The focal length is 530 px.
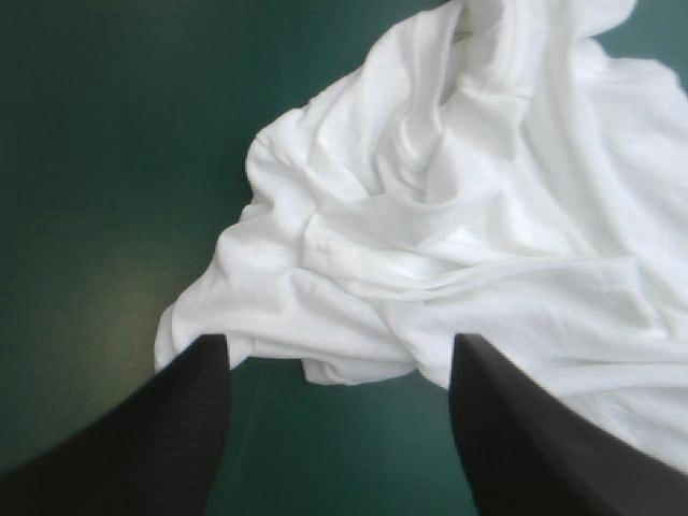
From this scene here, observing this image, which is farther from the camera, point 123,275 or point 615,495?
point 123,275

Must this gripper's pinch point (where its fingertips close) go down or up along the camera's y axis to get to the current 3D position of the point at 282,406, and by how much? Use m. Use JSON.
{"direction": "down", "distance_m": 0.063}

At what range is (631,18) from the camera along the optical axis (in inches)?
11.59

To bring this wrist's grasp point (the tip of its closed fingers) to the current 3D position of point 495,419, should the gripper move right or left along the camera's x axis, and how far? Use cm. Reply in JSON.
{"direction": "right", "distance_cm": 2.5}

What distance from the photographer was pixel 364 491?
28.3 centimetres

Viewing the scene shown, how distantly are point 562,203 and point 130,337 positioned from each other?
0.239m

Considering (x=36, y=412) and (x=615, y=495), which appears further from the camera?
(x=36, y=412)

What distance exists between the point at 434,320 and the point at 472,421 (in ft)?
0.470

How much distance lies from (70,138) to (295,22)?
0.142 metres

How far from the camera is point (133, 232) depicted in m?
0.297

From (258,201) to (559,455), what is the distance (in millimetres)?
232

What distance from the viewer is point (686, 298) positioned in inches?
10.20

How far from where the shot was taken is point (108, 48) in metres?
0.304

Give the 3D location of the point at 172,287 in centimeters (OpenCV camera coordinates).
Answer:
(-9.2, 3.1, 29.4)

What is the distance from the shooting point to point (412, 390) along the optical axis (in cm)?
29.2

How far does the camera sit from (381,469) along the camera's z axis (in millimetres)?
284

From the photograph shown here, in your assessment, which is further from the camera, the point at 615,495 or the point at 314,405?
the point at 314,405

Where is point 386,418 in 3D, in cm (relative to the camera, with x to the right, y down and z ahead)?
(2.5, 10.1, 28.7)

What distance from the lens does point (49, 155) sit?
0.301 meters

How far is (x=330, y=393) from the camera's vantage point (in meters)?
0.287

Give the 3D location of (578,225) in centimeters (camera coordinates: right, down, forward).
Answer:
(12.0, -0.3, 26.8)

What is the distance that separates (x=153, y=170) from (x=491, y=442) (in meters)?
0.253

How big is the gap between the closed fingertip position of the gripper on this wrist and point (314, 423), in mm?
182

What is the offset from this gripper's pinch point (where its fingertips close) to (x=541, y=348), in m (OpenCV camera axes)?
(0.093, 0.023, 0.130)

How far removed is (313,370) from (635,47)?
0.810ft
